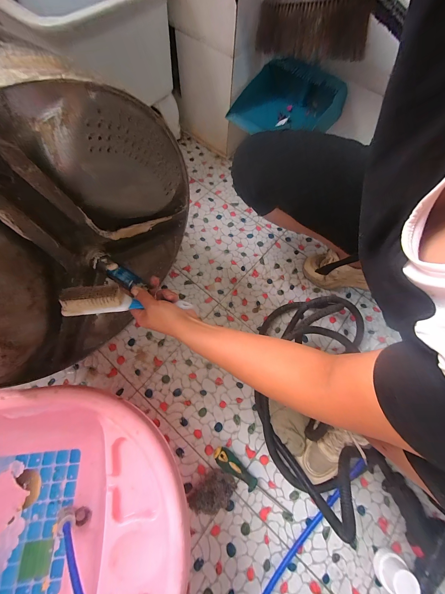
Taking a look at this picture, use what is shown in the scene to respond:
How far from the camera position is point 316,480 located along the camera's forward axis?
0.45 metres

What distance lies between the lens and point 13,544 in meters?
0.36

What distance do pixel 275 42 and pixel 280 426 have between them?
0.94 meters

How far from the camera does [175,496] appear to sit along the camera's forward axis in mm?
327

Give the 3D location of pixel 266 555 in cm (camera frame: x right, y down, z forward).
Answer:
(8.3, 48.4, 42.2)

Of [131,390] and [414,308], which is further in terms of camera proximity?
[131,390]

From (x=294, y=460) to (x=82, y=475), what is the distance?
0.40 m

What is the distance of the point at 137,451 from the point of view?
0.34 meters

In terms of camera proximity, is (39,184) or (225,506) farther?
(225,506)

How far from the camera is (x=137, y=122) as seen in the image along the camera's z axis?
0.981 ft

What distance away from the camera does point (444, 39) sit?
129 millimetres

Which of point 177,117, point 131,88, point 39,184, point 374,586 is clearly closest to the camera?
point 39,184

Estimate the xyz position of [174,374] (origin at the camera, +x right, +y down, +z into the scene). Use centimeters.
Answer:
(-11.6, 18.9, 54.7)

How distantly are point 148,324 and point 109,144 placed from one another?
24.2cm

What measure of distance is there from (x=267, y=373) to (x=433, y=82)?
281 mm

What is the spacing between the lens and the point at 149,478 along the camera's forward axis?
12.99 inches

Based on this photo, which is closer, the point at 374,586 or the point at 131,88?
the point at 374,586

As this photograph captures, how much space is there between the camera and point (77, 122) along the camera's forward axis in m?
0.24

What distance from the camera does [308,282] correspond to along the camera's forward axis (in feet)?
2.18

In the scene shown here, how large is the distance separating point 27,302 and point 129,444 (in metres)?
0.26

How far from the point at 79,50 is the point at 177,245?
1.403 feet

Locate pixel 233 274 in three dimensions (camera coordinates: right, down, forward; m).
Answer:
(0.032, -0.065, 0.664)

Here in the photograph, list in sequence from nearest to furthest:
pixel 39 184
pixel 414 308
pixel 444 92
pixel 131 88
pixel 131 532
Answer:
pixel 444 92
pixel 414 308
pixel 39 184
pixel 131 532
pixel 131 88
